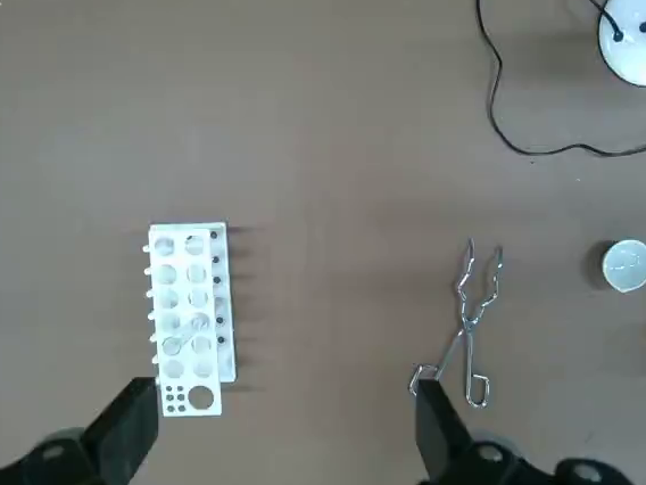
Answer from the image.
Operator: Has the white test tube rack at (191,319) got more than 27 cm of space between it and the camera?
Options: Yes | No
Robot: Yes
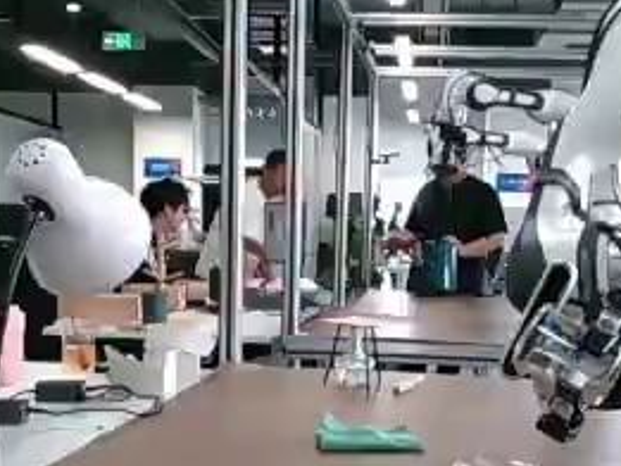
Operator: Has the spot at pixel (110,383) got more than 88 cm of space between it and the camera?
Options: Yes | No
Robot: Yes
